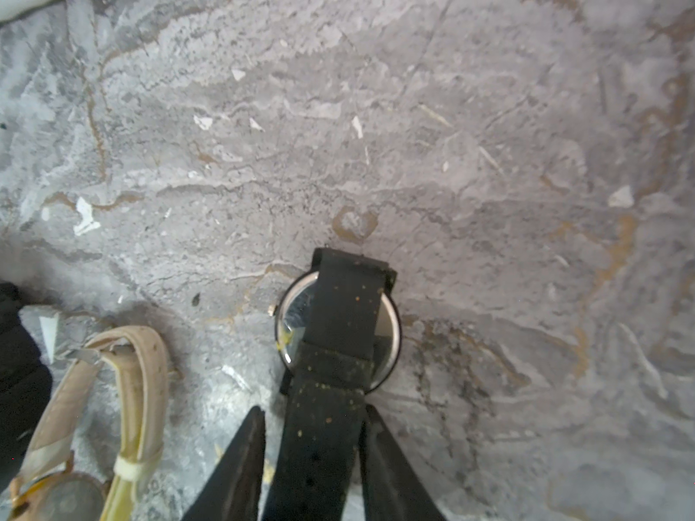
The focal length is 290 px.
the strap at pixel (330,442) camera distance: 80 millimeters
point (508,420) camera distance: 100 millimeters
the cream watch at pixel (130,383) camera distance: 94 millimeters
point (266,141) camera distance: 99 millimeters
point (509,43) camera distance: 92 millimeters
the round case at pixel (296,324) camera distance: 93 millimeters
